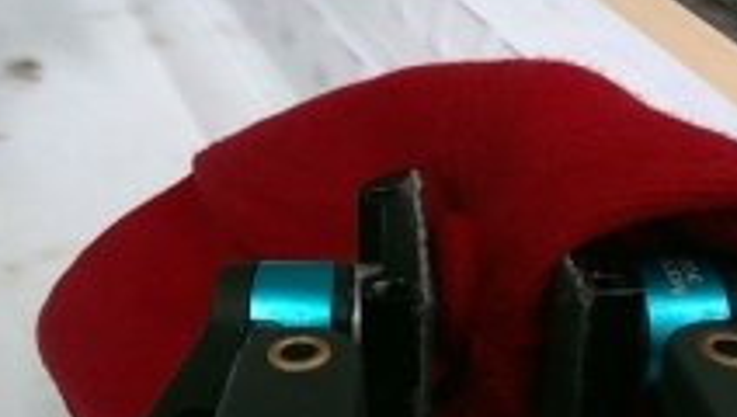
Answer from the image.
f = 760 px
Q: Say whether point (495,165) is located less than 4 cm from the camera that shot this. Reply YES or NO.
A: NO
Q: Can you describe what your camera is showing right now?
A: My two black gripper fingers with shiny blue parts are over a piece of red fabric, which looks like a knit hat or similar item, on a whitish surface.
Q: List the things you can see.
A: Red fabric item, gripper fingers, whitish surface
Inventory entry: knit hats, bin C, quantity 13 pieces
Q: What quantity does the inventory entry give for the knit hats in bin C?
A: 13 pieces
Q: Estimate the distance from the camera to the cap at (554,182). Answer in centimetres.
A: 8.3 cm
Q: Find the distance between point (112,71) and the cap at (554,182). Answer in centimetres.
A: 38.1 cm
